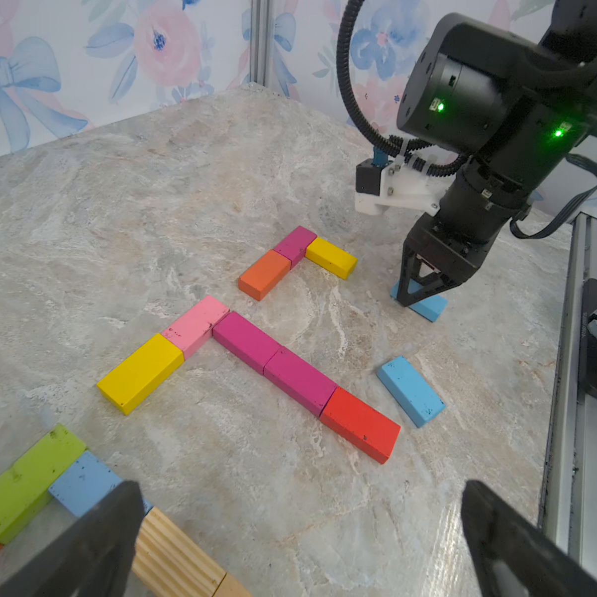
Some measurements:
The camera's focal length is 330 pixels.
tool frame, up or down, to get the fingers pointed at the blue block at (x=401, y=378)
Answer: For pointing at the blue block at (x=401, y=378), the required vertical shift in the end effector's frame is down.
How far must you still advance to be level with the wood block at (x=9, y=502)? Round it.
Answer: 7 centimeters forward.
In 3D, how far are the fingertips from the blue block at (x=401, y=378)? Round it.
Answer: It measures 23 centimeters.
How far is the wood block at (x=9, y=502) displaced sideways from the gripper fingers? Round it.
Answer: Estimate: 18 centimeters to the left.
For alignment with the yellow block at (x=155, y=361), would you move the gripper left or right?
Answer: Left for the yellow block at (x=155, y=361).
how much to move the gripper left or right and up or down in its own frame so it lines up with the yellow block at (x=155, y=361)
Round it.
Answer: You'd move 12 centimeters to the left and 8 centimeters down.
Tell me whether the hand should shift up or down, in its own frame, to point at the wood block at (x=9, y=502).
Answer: In the gripper's own frame, pointing straight at the wood block at (x=9, y=502) requires the gripper to move down.
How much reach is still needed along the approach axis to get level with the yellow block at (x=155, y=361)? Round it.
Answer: 16 centimeters along the approach axis.
